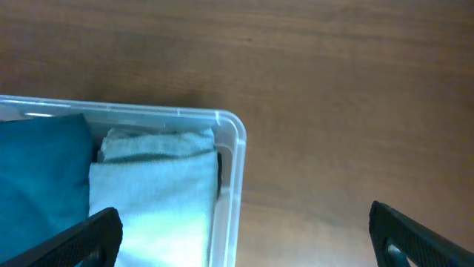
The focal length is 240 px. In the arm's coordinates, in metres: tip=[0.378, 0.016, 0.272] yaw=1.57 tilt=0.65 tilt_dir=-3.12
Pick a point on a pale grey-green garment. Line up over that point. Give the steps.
Pale grey-green garment: at (153, 177)
Going straight down, the gripper lands at: (238, 201)
Error right in the image ~ -0.094 m
Error up in the image ~ 0.024 m
Image right, in the arm's axes = (cos(yaw), sin(yaw)) = (cos(1.57), sin(1.57)) = (0.001, 1.000)
Image up, in the arm's axes = (-sin(yaw), cos(yaw)) = (-1.000, 0.001)
Move = error right * image right + error up * image up = -0.094 * (0.001, 1.000) + 0.024 * (-1.000, 0.001) = (-0.024, -0.094) m
New position = tip + move = (0.378, 0.016) + (-0.024, -0.094) = (0.354, -0.078) m
Distance to move = sqrt((-0.024)**2 + (-0.094)**2) = 0.097 m
Lined up before the move (within 0.02 m)? 0.097 >= 0.02, so no
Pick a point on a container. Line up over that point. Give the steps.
Container: at (107, 115)
Going straight down, the gripper lands at: (238, 201)
Error right in the image ~ -0.147 m
Error up in the image ~ 0.091 m
Image right, in the arm's axes = (cos(yaw), sin(yaw)) = (cos(1.57), sin(1.57)) = (0.001, 1.000)
Image up, in the arm's axes = (-sin(yaw), cos(yaw)) = (-1.000, 0.001)
Move = error right * image right + error up * image up = -0.147 * (0.001, 1.000) + 0.091 * (-1.000, 0.001) = (-0.091, -0.147) m
New position = tip + move = (0.378, 0.016) + (-0.091, -0.147) = (0.287, -0.131) m
Distance to move = sqrt((-0.091)**2 + (-0.147)**2) = 0.173 m
Lined up before the move (within 0.02 m)? 0.173 >= 0.02, so no
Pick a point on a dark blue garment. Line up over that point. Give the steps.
Dark blue garment: at (47, 144)
Going straight down, the gripper lands at: (238, 201)
Error right in the image ~ -0.207 m
Error up in the image ~ 0.058 m
Image right, in the arm's axes = (cos(yaw), sin(yaw)) = (cos(1.57), sin(1.57)) = (0.001, 1.000)
Image up, in the arm's axes = (-sin(yaw), cos(yaw)) = (-1.000, 0.001)
Move = error right * image right + error up * image up = -0.207 * (0.001, 1.000) + 0.058 * (-1.000, 0.001) = (-0.058, -0.207) m
New position = tip + move = (0.378, 0.016) + (-0.058, -0.207) = (0.320, -0.191) m
Distance to move = sqrt((-0.058)**2 + (-0.207)**2) = 0.215 m
Lined up before the move (within 0.02 m)? 0.215 >= 0.02, so no
